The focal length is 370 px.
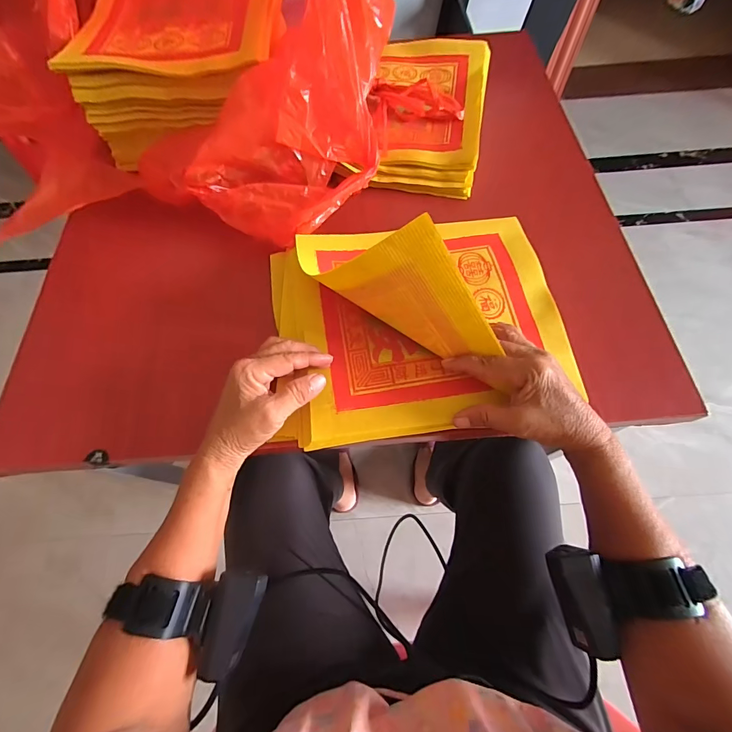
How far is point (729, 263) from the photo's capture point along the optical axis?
1042mm

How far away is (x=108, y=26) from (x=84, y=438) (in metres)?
0.500

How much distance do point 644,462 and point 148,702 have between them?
102.7 centimetres

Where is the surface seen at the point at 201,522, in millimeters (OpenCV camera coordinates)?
(-130, 124, 292)

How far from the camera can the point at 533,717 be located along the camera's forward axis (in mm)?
272

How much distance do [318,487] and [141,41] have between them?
0.600 metres

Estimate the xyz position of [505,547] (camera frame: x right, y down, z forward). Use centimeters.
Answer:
(15.7, 20.5, 41.5)

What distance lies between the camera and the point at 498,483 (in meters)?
0.442

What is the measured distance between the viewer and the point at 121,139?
0.483 meters

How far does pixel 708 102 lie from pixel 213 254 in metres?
1.955

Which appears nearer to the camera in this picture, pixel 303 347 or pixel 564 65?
pixel 303 347

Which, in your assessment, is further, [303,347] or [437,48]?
[437,48]

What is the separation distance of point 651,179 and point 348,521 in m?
1.432

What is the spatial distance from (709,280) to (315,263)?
1266mm

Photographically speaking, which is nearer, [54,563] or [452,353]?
[452,353]

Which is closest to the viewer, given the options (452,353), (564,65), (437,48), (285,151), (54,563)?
(452,353)

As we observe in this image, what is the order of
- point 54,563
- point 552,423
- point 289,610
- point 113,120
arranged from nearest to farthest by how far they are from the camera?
point 552,423, point 289,610, point 113,120, point 54,563

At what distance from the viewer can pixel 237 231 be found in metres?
0.460

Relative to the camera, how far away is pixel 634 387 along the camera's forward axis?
35.7 centimetres

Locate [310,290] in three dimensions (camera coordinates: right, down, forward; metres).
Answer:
(-0.059, -0.080, 0.392)

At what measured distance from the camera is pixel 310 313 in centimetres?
38.5

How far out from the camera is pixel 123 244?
0.447 meters

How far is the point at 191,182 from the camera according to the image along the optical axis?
420 millimetres
